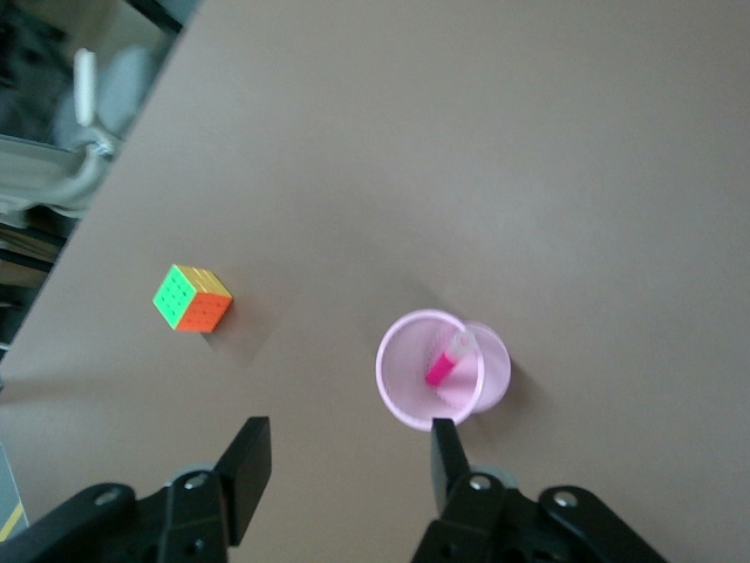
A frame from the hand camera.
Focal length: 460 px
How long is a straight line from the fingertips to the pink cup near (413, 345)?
249 mm away.
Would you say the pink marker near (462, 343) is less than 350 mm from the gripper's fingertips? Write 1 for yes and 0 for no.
1
